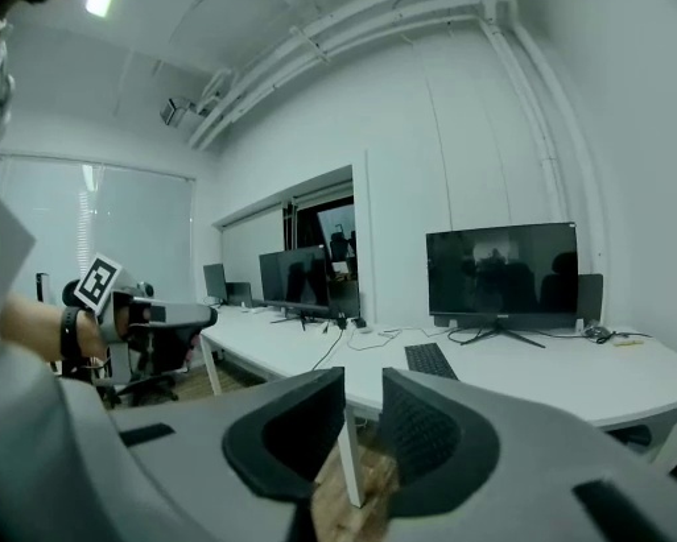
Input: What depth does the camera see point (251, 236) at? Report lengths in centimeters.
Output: It's roughly 219.7 cm from the lens.
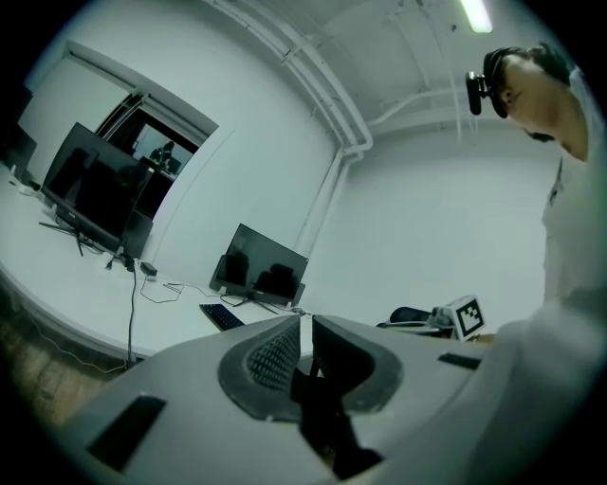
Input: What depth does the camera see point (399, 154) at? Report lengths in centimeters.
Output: It's roughly 146.0 cm from the lens.
